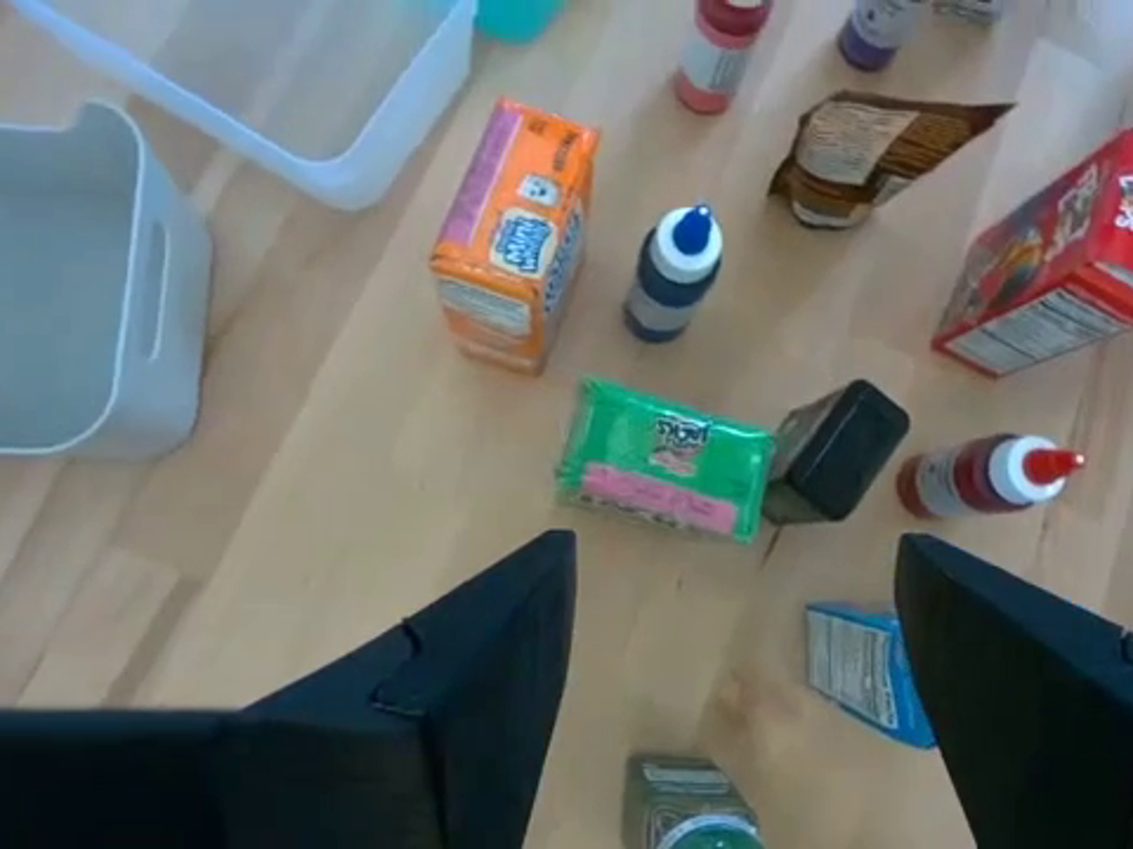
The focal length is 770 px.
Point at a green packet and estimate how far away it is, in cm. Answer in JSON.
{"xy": [666, 456], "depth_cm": 26.0}
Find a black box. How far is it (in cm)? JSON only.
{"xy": [836, 449], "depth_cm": 31.6}
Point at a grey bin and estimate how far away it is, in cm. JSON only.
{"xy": [34, 281], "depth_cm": 35.0}
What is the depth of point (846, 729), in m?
0.382
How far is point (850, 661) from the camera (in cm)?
32.4
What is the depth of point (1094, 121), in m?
0.461
